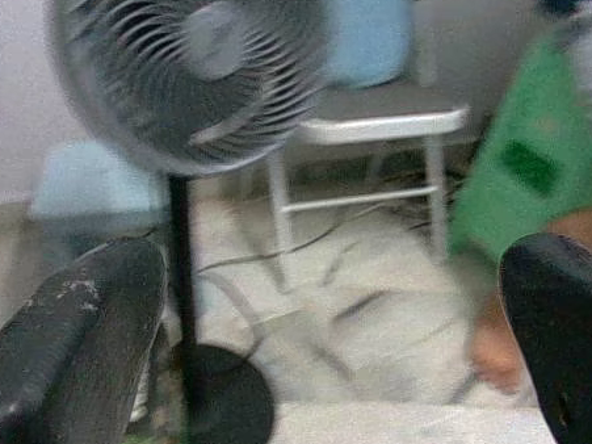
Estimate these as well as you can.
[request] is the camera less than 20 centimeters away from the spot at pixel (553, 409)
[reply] yes
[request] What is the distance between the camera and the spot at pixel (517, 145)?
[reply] 110.3 centimeters
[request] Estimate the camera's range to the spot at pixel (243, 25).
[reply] 47.9 centimeters
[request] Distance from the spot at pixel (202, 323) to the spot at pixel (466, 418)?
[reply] 53.2 centimeters
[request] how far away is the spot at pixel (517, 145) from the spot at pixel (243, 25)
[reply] 80.3 centimeters
